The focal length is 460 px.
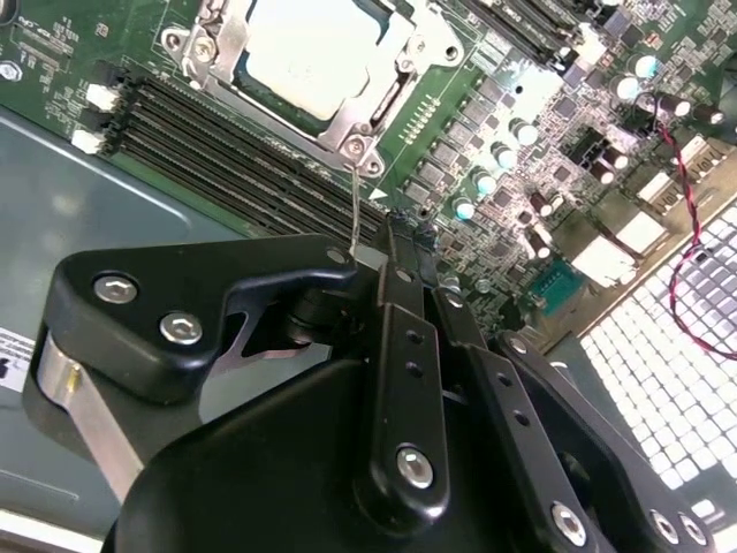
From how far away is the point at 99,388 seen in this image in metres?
0.068

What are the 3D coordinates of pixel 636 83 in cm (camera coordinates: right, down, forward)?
(10.5, -7.5, 17.7)

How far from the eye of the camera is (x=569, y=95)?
0.187m

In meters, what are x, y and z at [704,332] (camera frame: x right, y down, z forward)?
(0.119, 0.021, 0.159)

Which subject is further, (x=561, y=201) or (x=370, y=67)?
(x=561, y=201)

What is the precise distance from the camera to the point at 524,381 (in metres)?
0.107

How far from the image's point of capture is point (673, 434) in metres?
0.152

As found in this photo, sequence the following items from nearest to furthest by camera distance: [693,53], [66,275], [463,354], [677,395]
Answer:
[66,275] < [463,354] < [677,395] < [693,53]

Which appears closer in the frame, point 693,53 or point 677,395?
point 677,395

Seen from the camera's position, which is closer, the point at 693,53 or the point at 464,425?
the point at 464,425

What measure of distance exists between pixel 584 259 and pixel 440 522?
6.31 inches

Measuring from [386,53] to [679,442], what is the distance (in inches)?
6.74

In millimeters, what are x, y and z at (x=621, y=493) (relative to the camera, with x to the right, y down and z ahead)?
(46, 39, 81)

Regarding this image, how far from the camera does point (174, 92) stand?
0.608 feet

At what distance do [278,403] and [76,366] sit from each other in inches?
1.26

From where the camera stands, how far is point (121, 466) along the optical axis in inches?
2.56

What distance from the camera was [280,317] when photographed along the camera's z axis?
0.107 metres

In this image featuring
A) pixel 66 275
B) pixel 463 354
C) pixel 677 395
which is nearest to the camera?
pixel 66 275

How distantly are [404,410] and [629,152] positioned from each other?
0.600 feet

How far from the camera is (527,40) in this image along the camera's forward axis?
17.4 cm

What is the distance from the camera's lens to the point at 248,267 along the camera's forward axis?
0.306 feet

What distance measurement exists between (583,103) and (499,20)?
0.165 ft

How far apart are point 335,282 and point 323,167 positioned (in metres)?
0.108
